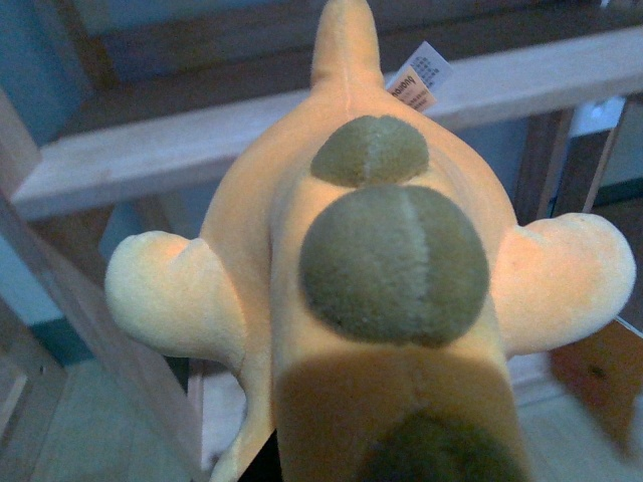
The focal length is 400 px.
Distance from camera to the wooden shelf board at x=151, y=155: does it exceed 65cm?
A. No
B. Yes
A. No

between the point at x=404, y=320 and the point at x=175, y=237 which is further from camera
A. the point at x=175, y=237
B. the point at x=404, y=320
A. the point at x=175, y=237

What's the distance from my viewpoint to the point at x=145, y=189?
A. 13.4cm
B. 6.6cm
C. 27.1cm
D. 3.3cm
C. 27.1cm

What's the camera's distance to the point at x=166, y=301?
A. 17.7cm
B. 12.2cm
B. 12.2cm

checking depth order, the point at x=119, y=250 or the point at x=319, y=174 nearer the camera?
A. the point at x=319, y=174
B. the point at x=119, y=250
A. the point at x=319, y=174

